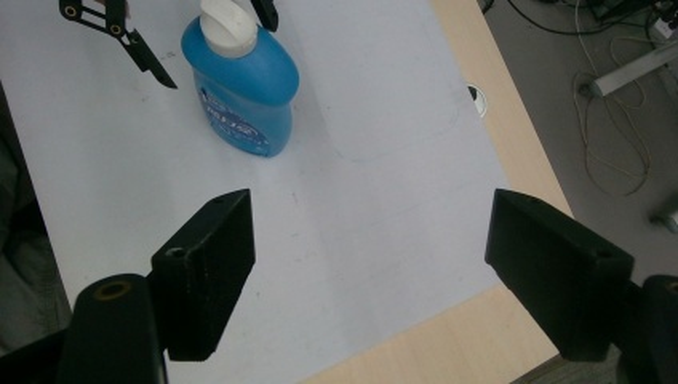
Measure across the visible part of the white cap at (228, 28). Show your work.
Physical size ≈ 3.2 cm
Opposite edges: (202, 28), (256, 28)
Size in the image = 256 − 202 = 54 px
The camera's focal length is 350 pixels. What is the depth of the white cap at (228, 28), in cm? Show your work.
Distance from the camera = focal length × physical size ÷ size in the image = 350 × 3.2 ÷ 54 = 20.7 cm
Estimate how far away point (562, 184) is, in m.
1.29
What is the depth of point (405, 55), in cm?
45.0
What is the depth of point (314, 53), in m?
0.42
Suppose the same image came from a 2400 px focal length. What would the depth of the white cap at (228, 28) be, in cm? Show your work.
Distance from the camera = focal length × physical size ÷ size in the image = 2400 × 3.2 ÷ 54 = 142.2 cm
